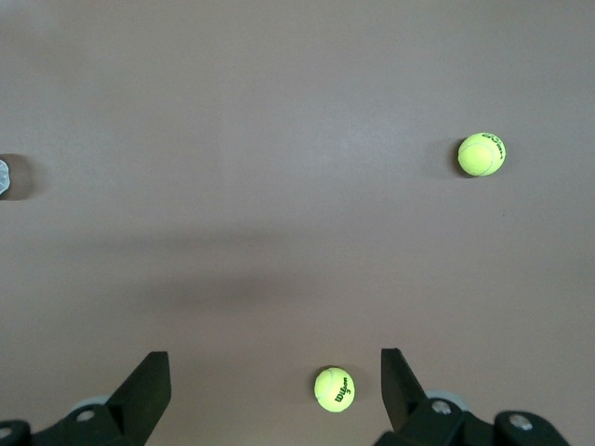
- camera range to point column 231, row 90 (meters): 0.576
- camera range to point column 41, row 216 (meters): 0.601
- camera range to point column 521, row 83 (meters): 0.573
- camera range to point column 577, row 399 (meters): 0.641
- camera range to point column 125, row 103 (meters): 0.578
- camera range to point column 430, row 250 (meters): 0.609
